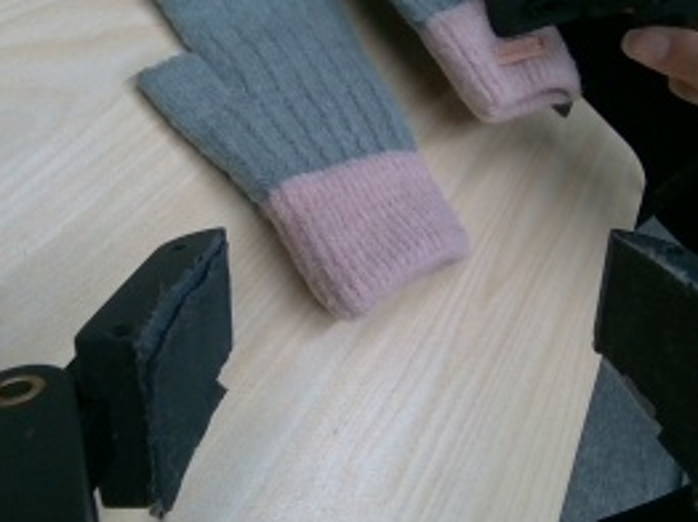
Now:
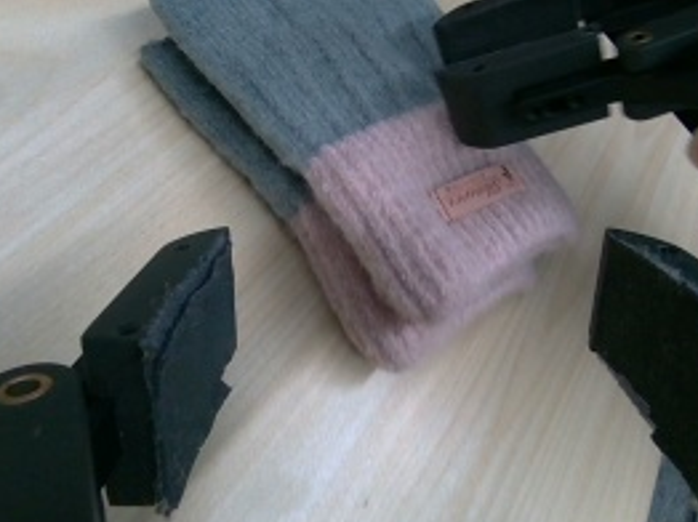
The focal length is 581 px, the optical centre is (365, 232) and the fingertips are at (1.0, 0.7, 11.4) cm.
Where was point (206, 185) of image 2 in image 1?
[196, 186]
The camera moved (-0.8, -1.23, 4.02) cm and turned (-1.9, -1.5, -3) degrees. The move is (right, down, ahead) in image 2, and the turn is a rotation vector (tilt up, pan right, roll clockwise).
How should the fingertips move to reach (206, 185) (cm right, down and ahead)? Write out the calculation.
Same point in image 1: (196, 186)
Lens distortion: small
Corrected for the turn = (196, 186) rotated by (1.9, 1.5, 3) degrees = (215, 159)
Parallax in y = 159 - 185 = -26 px
Pixels from centre = 159 - 232 = -73 px
Depth = (focal length * move down - pixels from centre * move ahead) / parallax = (581 * (-1.23) - (-73) * 4.02) / (-26) = (-714.63 - (-293.46)) / (-26) = -421.17 / (-26) = 16.2 cm
Right of the camera = (x - centre x) * depth / focal length = (206 - 365) * 16.2 / 581 = -4.4 cm
Down from the camera = (y - centre y) * depth / focal length = (185 - 232) * 16.2 / 581 = -1.3 cm
From the fingertips = (right, down, depth) - fingertips = (-4.4, -1.3, 16.2) - (1.0, 0.7, 11.4) = (-5.4, -2.0, 4.8) cm
Between the fingers? no
